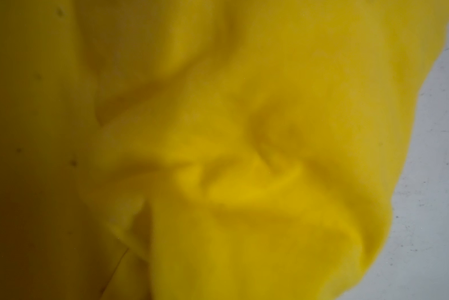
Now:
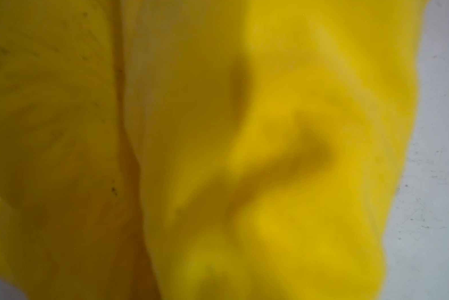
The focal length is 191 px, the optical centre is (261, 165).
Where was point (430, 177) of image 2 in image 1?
[418, 205]
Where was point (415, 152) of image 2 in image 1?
[405, 185]
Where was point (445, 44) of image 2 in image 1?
[431, 82]
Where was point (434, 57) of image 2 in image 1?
[421, 95]
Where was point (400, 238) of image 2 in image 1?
[391, 264]
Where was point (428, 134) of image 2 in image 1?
[416, 167]
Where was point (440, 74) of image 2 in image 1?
[427, 111]
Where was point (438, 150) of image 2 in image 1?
[425, 181]
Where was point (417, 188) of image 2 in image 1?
[406, 217]
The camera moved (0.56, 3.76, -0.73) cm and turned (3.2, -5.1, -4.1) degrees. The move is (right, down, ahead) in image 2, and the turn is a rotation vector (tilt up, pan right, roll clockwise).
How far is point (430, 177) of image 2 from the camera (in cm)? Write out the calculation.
Match in image 1: (418, 205)
Lens distortion: small
Without the rotation = (418, 205) rotated by (-3.2, 5.1, 4.1) degrees = (448, 233)
Shift in y = 233 − 177 = 56 px
Pixels from centre = 233 − 165 = 68 px
Depth = (focal length × move down − pixels from centre × move ahead) / shift = (191 × 3.76 − 68 × (-0.73)) / 56 = (718.16 − (-49.64)) / 56 = 767.8 / 56 = 13.7 cm
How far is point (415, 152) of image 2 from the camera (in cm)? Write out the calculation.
Match in image 1: (405, 185)
Lens distortion: small
Without the rotation = (405, 185) rotated by (-3.2, 5.1, 4.1) degrees = (433, 210)
Shift in y = 210 − 152 = 58 px
Pixels from centre = 210 − 165 = 45 px
Depth = (focal length × move down − pixels from centre × move ahead) / shift = (191 × 3.76 − 45 × (-0.73)) / 58 = (718.16 − (-32.85)) / 58 = 751.01 / 58 = 12.9 cm
